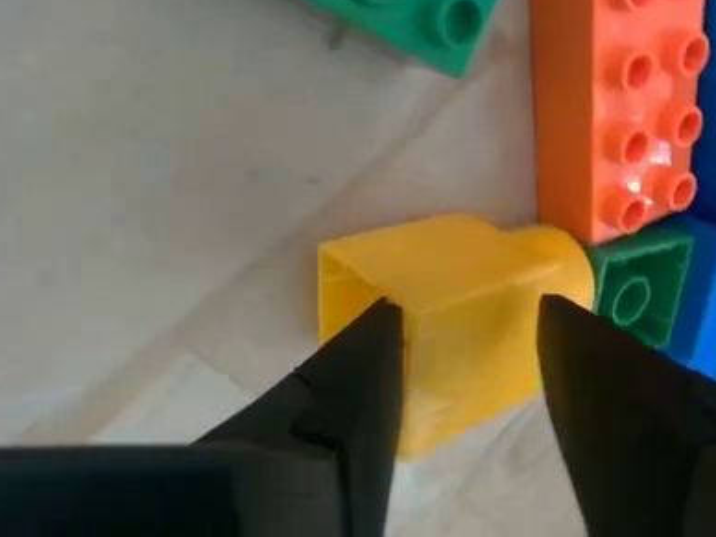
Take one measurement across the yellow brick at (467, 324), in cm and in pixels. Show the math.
Actual size ≈ 4.1 cm
Opposite edges: (411, 222), (513, 407)
Apparent size = √((513 − 411)² + (407 − 222)²) = 211 px
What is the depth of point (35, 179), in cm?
9.1
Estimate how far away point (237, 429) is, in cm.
6.1
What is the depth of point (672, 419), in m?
0.062
